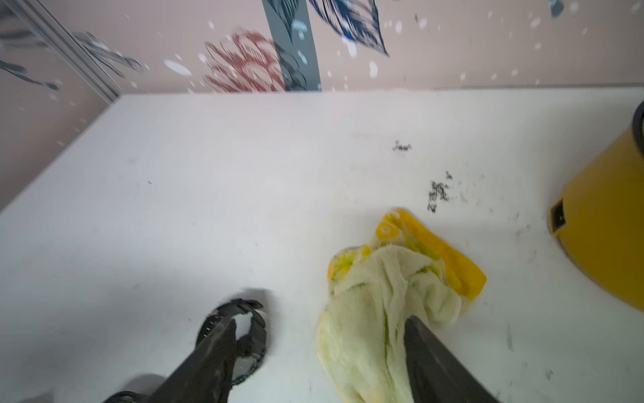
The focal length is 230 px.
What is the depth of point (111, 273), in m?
0.34
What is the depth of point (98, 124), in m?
0.58
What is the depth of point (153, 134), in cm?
51.6
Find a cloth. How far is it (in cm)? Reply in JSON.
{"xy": [403, 276], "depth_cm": 19.3}
